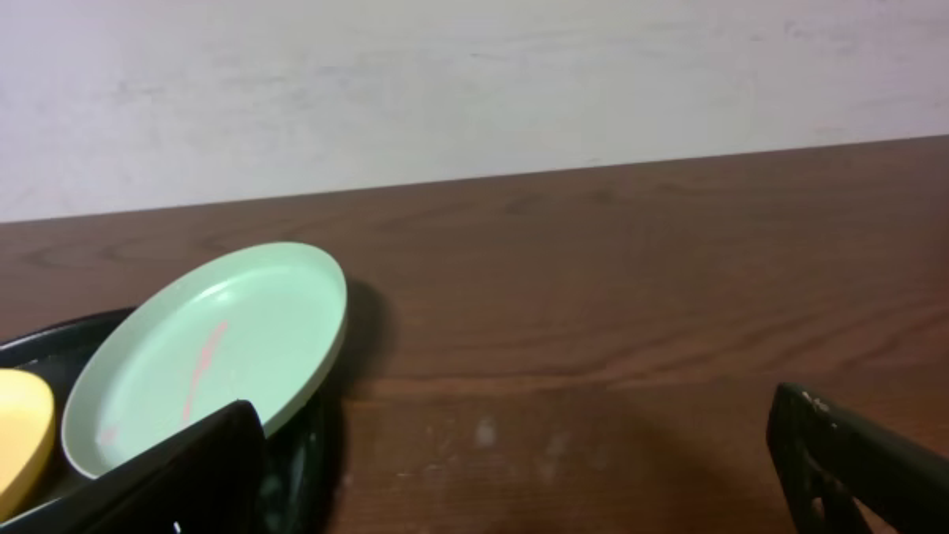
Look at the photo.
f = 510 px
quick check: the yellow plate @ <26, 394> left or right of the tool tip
left
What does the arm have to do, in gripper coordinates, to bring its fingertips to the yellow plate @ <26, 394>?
12.3 inches left, 6.1 inches down, 7.4 inches forward
